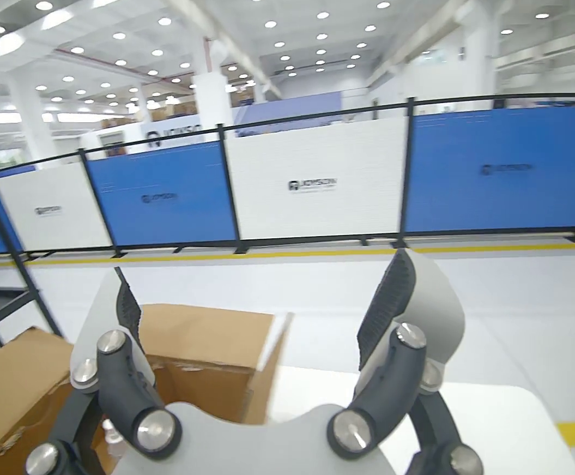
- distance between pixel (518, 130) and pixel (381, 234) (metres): 1.25
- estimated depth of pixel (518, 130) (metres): 1.92
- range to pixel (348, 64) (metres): 5.90
